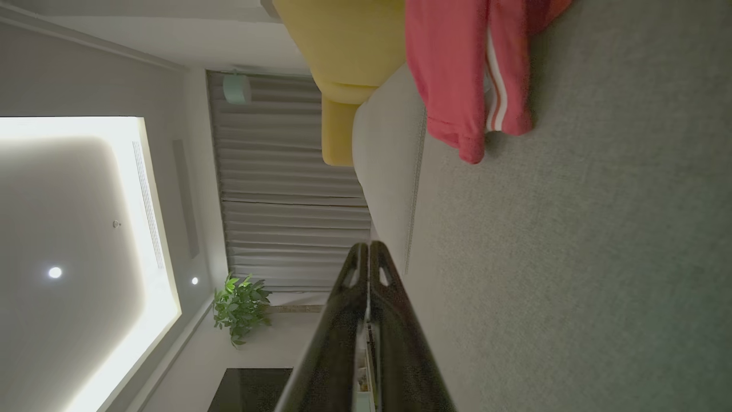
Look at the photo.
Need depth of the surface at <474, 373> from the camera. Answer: 0.22 m.
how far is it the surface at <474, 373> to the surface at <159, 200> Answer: 3.55 m.
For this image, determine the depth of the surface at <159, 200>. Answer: 2.91 m.
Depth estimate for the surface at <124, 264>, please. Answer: 2.51 m.
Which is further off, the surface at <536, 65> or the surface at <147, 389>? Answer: The surface at <147, 389>.
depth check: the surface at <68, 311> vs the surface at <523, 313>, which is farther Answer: The surface at <68, 311>.
